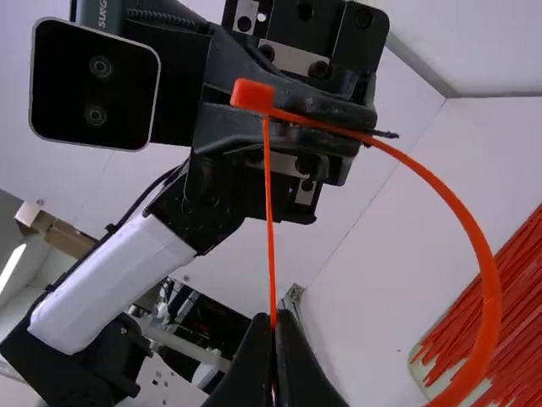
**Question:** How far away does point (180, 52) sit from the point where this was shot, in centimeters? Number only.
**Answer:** 14.6

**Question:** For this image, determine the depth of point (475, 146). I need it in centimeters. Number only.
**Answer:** 64.7

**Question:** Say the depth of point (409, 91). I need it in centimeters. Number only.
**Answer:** 80.5

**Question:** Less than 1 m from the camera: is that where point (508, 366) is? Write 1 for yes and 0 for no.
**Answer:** 1

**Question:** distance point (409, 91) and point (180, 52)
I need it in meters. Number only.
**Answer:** 0.788

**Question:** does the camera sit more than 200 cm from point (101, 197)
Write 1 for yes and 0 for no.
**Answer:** 0

